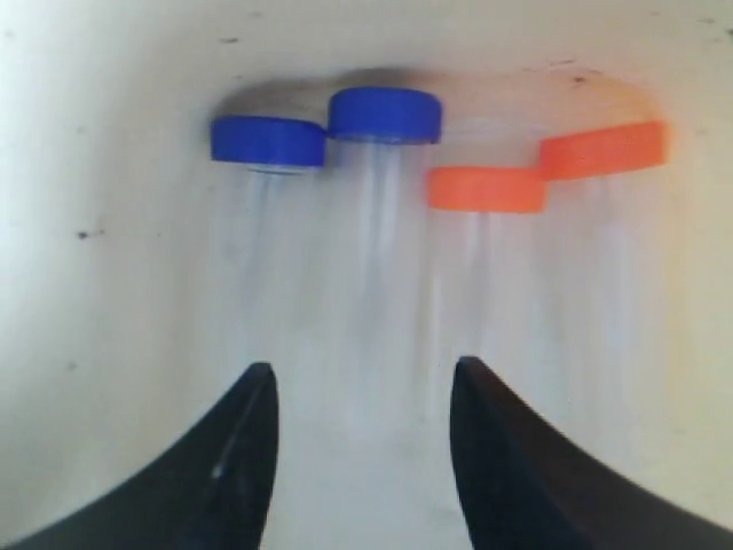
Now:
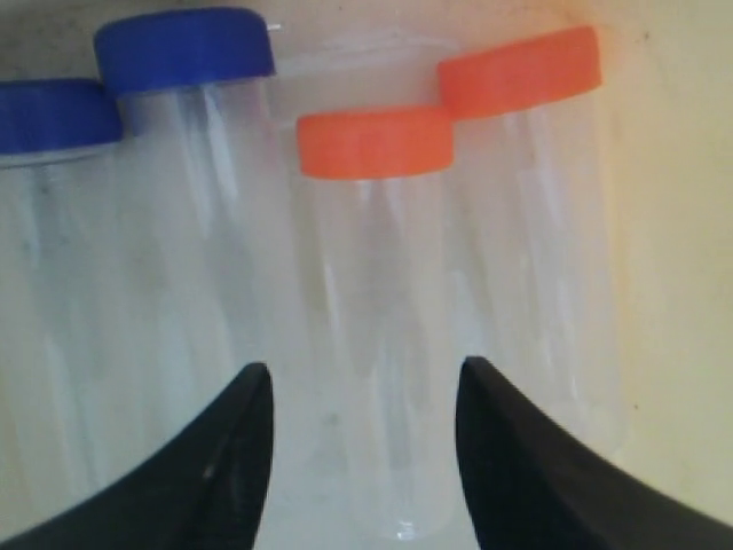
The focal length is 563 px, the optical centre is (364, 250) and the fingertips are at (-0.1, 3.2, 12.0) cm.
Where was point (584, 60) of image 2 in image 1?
[651, 144]
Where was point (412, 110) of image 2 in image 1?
[516, 170]
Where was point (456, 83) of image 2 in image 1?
[552, 154]
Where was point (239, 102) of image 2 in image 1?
[411, 158]
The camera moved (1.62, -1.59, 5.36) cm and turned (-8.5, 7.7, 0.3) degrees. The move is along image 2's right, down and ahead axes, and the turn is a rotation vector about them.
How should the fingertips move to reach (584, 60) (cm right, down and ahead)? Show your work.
Same point in image 1: (651, 144)
Lens distortion: small, but the shift is too small to rely on once the turn is undone
Estimated depth ~ 13.6 cm
Right of the camera = (x - centre x) * depth / focal length = (584 - 364) * 13.6 / 563 = 5.3 cm
Down from the camera = (y - centre y) * depth / focal length = (60 - 250) * 13.6 / 563 = -4.6 cm
Offset = (right, down, depth) - fingertips = (5.3, -4.6, 13.6) - (-0.1, 3.2, 12.0) = (5.4, -7.8, 1.6) cm
Is that point where the fingertips would close? no
